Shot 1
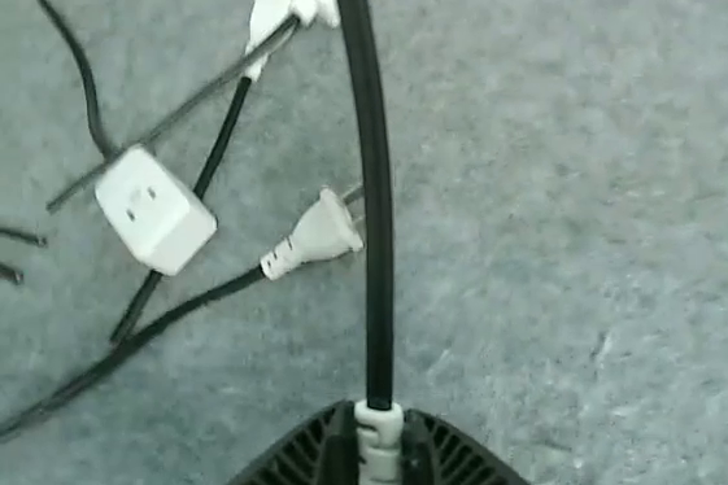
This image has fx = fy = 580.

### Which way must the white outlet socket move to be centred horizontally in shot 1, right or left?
right

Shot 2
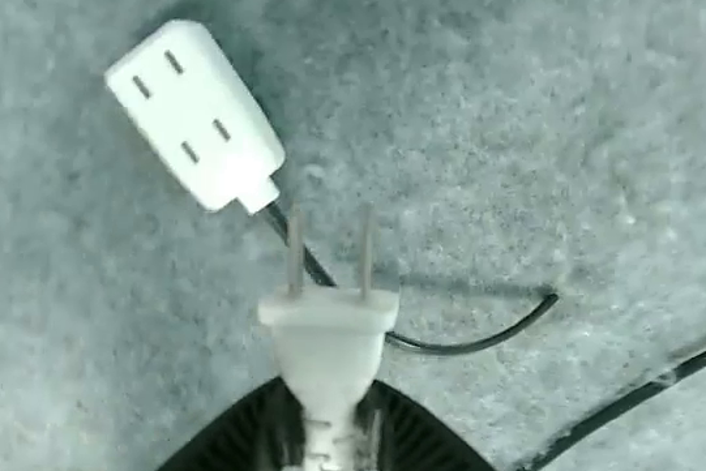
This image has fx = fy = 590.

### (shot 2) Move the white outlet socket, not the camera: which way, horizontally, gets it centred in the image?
right

